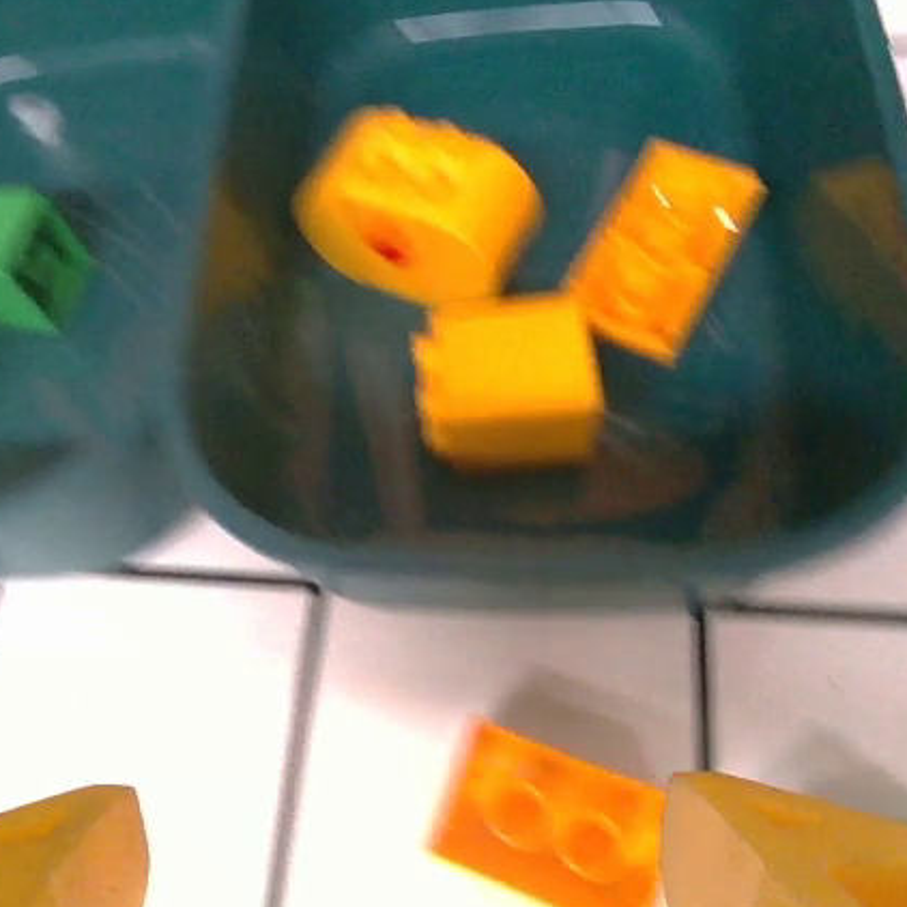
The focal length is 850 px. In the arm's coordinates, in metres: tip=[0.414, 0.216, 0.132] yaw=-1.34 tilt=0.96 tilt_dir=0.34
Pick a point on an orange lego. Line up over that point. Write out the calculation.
Orange lego: at (564, 826)
Where the gripper would land: (477, 893)
Error right in the picture ≈ 0.020 m
Error up in the picture ≈ 0.012 m
Picture right, in the arm's axes = (cos(yaw), sin(yaw)) = (cos(-1.34), sin(-1.34)) = (0.229, -0.973)
Picture up, in the arm's axes = (-sin(yaw), cos(yaw)) = (0.973, 0.229)
Move = error right · picture right + error up · picture up = 0.020 · (0.229, -0.973) + 0.012 · (0.973, 0.229) = (0.016, -0.017) m
Target = tip + move = (0.414, 0.216) + (0.016, -0.017) = (0.430, 0.199) m
Distance to move = √(0.016² + (-0.017)²) = 0.023 m
Lined up already (within 0.02 m)? 0.023 ≥ 0.02, so no
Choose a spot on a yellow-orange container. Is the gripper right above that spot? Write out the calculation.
Yellow-orange container: at (811, 536)
Where the gripper would land: (477, 893)
Error right in the picture ≈ 0.068 m
Error up in the picture ≈ 0.054 m
Picture right, in the arm's axes = (cos(yaw), sin(yaw)) = (cos(-1.34), sin(-1.34)) = (0.229, -0.973)
Picture up, in the arm's axes = (-sin(yaw), cos(yaw)) = (0.973, 0.229)
Move = error right · picture right + error up · picture up = 0.068 · (0.229, -0.973) + 0.054 · (0.973, 0.229) = (0.068, -0.054) m
Target = tip + move = (0.414, 0.216) + (0.068, -0.054) = (0.482, 0.162) m
Distance to move = √(0.068² + (-0.054)²) = 0.087 m
Lined up (within 0.02 m)? 0.087 ≥ 0.02, so no
